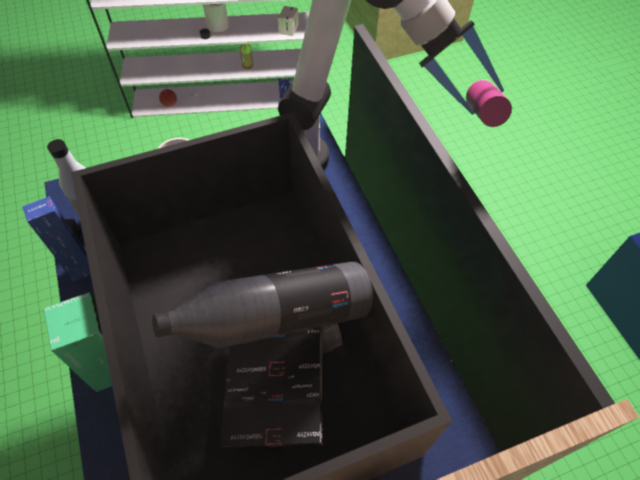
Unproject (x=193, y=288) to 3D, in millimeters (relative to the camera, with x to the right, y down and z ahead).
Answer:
(-243, 93, 1047)

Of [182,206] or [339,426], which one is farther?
[182,206]

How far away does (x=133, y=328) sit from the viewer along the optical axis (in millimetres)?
947

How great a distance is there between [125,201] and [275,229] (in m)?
0.296

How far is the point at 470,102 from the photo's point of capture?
3.001 ft

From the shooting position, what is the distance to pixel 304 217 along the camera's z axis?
44.89 inches

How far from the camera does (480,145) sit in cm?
231.1

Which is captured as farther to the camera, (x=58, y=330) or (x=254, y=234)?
(x=254, y=234)

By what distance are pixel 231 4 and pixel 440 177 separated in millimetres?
2251

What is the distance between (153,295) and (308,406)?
0.395 m

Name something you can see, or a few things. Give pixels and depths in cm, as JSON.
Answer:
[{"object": "box", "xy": [58, 237], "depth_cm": 94.5}, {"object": "bottle", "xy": [269, 305], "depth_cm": 72.6}]

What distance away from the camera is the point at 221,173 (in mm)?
1044

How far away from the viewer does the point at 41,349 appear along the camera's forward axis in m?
1.799

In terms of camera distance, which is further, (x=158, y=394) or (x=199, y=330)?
(x=158, y=394)

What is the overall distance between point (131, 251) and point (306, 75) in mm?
489

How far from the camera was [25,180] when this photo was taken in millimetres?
2182

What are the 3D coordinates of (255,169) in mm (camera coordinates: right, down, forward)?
(-127, -139, 1072)

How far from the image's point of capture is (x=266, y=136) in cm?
101.0
